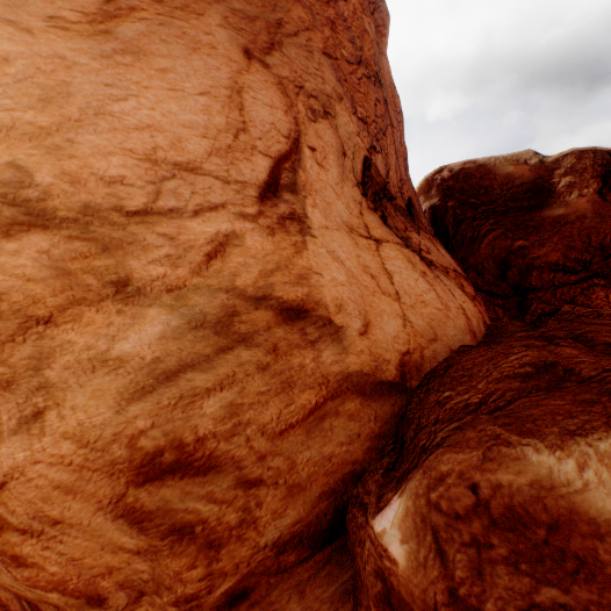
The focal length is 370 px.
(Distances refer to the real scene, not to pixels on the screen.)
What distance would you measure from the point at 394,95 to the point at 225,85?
32.7 ft

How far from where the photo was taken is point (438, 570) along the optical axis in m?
4.35

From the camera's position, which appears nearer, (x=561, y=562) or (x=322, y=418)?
(x=561, y=562)

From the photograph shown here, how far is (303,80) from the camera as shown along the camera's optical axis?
8480 mm

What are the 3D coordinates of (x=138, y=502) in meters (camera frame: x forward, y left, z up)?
(5.31, 2.36, -2.80)

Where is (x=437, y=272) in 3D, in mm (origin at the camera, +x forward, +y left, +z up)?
(9010, -3239, 804)

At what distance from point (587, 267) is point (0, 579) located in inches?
820

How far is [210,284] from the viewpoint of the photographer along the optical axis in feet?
19.3

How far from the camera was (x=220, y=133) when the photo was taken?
6759mm

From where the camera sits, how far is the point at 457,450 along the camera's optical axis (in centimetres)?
447

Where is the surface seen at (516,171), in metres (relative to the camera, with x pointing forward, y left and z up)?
(19.43, -11.17, 7.08)

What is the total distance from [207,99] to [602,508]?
8072 millimetres

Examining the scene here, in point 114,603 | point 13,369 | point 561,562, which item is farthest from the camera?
point 114,603

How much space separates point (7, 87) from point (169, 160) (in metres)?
2.30

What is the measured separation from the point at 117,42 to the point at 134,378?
5817 mm

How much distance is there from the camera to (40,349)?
17.4ft

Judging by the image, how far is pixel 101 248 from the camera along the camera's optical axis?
17.7 feet

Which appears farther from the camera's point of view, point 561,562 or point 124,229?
point 124,229

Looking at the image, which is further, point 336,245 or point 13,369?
point 336,245

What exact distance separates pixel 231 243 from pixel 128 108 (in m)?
2.70

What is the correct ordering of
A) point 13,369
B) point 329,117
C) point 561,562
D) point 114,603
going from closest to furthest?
point 561,562, point 13,369, point 114,603, point 329,117

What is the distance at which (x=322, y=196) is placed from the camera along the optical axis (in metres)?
7.80

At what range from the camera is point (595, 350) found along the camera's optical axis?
5388mm
